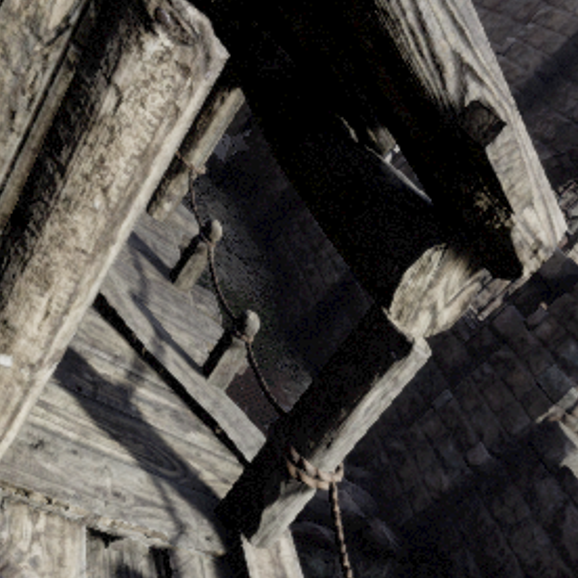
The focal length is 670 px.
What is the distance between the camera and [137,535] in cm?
359

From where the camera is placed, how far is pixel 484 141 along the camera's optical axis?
2747 millimetres

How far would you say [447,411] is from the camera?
9669 millimetres

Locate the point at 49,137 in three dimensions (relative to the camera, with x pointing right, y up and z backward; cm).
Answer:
(-86, 52, -239)

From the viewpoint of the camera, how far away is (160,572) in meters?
3.63

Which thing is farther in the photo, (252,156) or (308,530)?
(252,156)

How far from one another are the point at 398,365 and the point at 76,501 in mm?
1860

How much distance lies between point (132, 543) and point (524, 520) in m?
6.18

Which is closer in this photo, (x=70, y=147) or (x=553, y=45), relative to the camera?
(x=70, y=147)

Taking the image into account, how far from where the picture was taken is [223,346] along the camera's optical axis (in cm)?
542

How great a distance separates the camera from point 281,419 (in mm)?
4057

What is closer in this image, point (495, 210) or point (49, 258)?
point (49, 258)

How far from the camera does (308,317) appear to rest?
536 inches

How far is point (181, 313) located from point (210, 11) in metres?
3.14

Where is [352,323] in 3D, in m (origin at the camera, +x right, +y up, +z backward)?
(1.13, -0.75, -12.87)

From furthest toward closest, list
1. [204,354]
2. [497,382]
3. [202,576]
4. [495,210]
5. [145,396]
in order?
[497,382], [204,354], [145,396], [202,576], [495,210]

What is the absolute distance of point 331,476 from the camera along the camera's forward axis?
12.7 ft

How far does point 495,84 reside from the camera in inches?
117

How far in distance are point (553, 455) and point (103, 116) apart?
303 inches

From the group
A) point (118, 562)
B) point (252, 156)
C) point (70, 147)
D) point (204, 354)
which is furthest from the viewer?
point (252, 156)

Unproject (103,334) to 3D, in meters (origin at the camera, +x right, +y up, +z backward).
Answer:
(-1.44, -0.37, -5.00)

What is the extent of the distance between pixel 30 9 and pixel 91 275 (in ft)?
3.13

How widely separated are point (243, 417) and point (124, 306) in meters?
1.34
